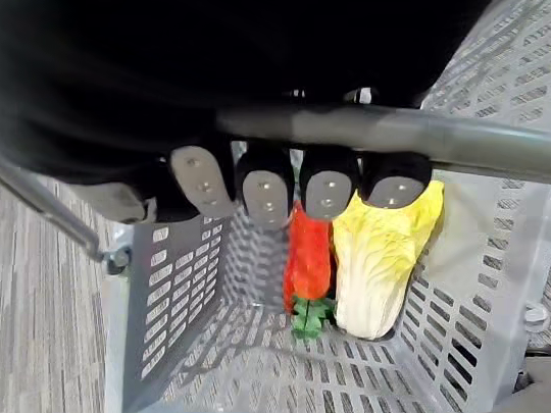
Let me know the depth of the point at (336,116). Measure in m.
Answer:
About 0.069 m
What's the depth to the point at (242,196) in m?
Answer:
About 0.083 m
Work out how far the point at (242,196) is from the point at (336,116). Measure in m.
Answer:
About 0.031 m
The point at (450,343) from the point at (507,75), distance in m?
Answer:
About 0.188 m
Quick one: the point at (507,75) or the point at (439,166), which is farther out from the camera?
Answer:
The point at (507,75)
Check if the point at (333,388) is closer to camera than the point at (28,156). True or false?
Answer:
False
Tell me how far it is between the point at (439,166) and the point at (28,156). Measure in m.
Answer:
About 0.091 m
